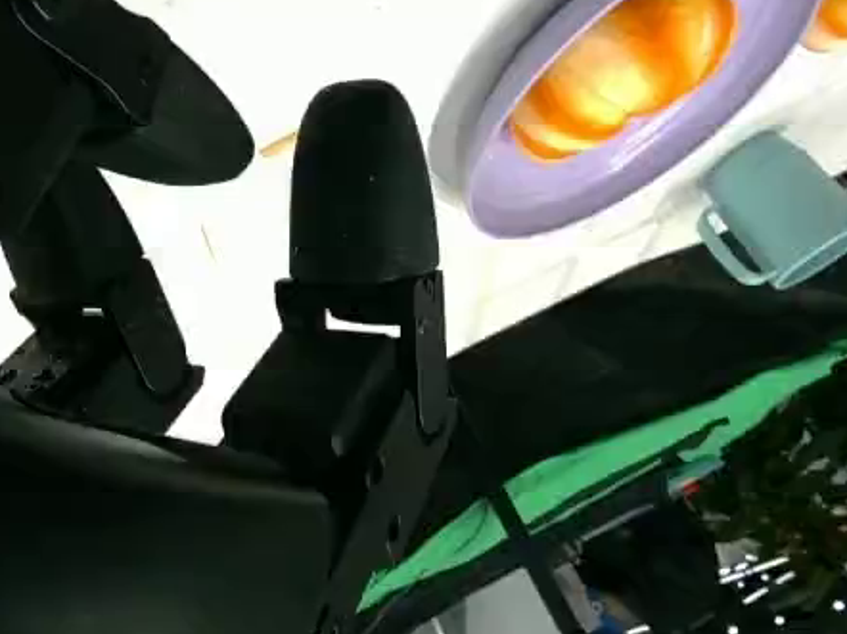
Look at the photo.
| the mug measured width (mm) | 111 |
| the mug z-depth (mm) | 522 |
